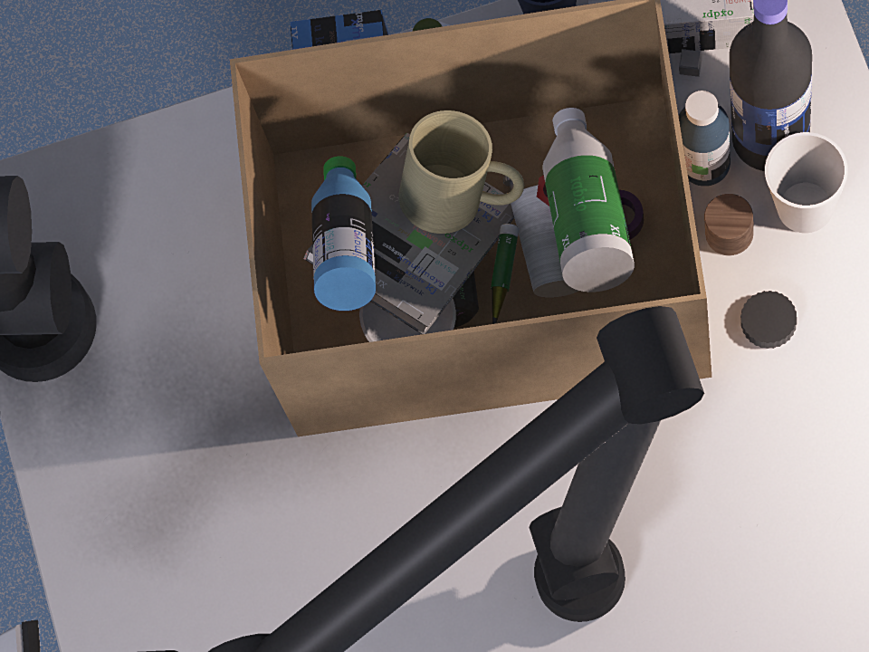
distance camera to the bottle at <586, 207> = 2.57 meters
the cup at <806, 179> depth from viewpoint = 2.78 meters
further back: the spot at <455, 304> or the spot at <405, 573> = the spot at <455, 304>
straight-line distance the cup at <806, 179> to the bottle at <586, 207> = 0.31 meters
